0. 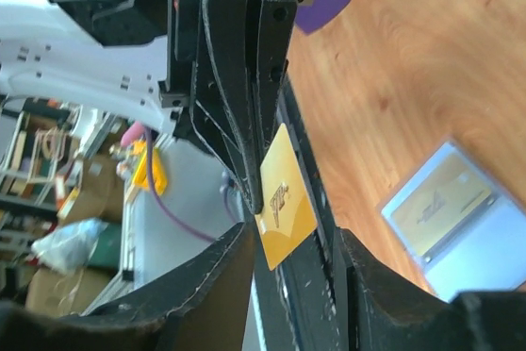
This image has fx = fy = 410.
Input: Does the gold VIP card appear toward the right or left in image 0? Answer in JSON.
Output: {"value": "right"}
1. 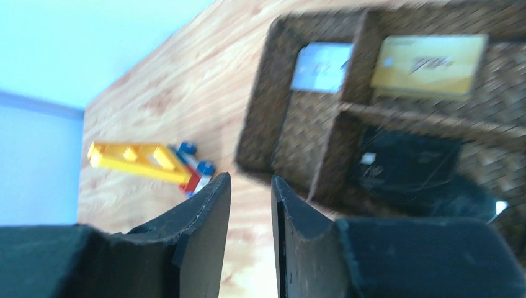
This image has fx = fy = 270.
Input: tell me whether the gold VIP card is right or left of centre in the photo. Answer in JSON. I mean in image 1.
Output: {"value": "right"}
